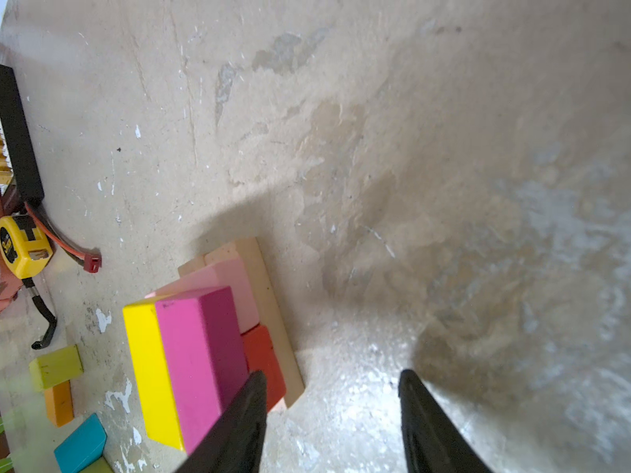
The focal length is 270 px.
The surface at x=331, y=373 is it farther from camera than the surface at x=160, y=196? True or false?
false
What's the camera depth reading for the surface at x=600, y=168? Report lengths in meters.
0.067
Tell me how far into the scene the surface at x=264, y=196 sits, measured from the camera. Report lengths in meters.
0.132
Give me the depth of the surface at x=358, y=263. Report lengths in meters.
0.108
